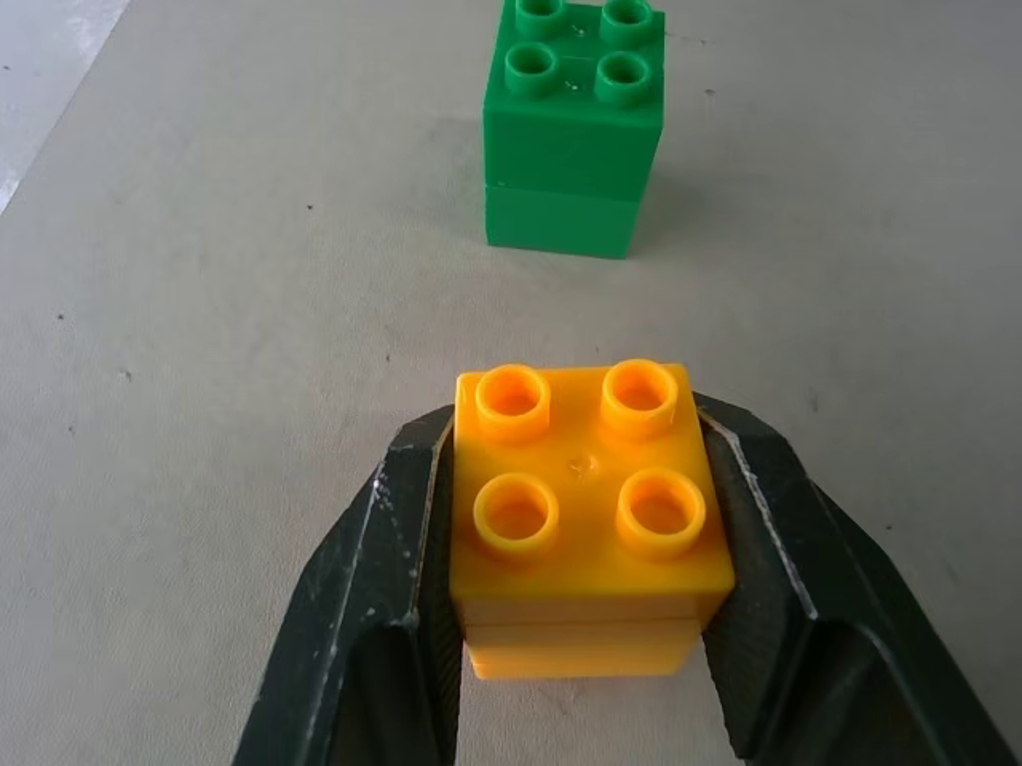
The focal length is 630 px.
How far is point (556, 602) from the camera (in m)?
0.072
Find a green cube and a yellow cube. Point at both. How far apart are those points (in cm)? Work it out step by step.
Green cube: pixel (575, 128), depth ≈ 10.8 cm
Yellow cube: pixel (582, 511), depth ≈ 7.7 cm
Offset across the image ≈ 6.0 cm
Depth offset = 10.8 - 7.7 = 3.1 cm
Straight-line distance = sqrt(offset across the image^2 + depth offset^2) = sqrt(6.0^2 + 3.1^2) = 6.8 cm
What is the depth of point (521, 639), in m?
0.083
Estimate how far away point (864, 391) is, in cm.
11.4
